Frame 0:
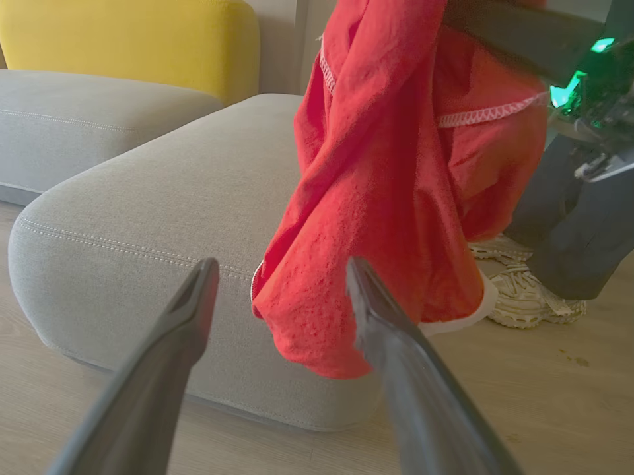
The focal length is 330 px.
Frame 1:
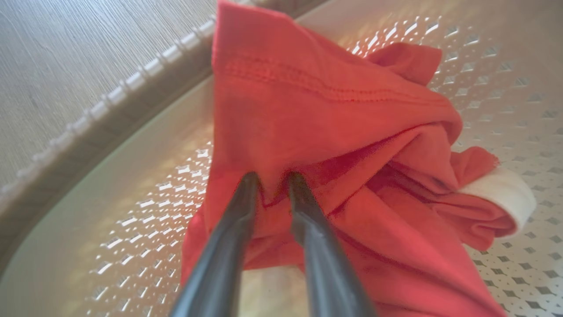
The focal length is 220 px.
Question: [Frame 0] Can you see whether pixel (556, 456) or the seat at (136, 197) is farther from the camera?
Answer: Pixel (556, 456).

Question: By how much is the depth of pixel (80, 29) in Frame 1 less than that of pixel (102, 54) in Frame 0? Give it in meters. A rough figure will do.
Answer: 0.91 metres.

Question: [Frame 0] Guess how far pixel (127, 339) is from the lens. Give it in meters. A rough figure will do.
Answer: 0.43 metres.

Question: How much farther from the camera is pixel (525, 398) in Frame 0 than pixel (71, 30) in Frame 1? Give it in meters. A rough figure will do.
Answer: 0.45 metres.

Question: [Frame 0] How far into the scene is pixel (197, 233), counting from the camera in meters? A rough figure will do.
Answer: 0.39 metres.

